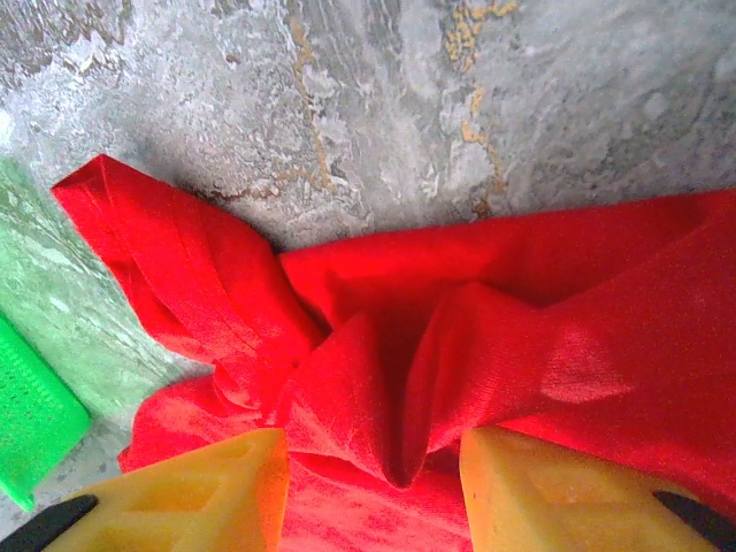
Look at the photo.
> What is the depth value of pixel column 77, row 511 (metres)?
0.061 metres.
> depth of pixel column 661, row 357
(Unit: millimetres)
64 millimetres.
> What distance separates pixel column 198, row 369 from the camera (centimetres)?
21.6 centimetres.
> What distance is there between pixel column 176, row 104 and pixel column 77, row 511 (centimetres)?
9.5 centimetres.
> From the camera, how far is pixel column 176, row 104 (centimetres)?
11.6 centimetres.
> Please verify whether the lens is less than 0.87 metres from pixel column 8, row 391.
Yes.
